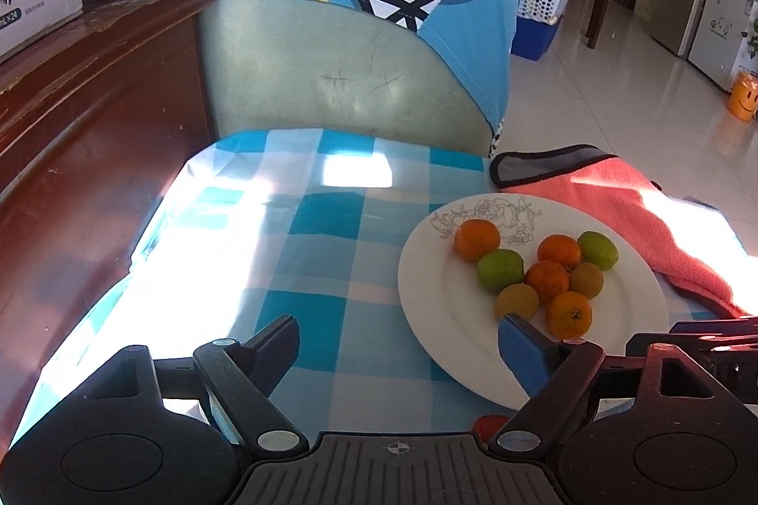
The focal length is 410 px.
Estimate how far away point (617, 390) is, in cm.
8.1
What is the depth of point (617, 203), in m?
0.348
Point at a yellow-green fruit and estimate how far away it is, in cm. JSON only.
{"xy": [519, 300], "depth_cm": 25.0}
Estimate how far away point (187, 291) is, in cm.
26.6
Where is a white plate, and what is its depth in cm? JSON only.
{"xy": [449, 313], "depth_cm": 26.1}
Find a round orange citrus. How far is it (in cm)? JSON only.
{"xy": [476, 238], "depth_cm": 28.8}
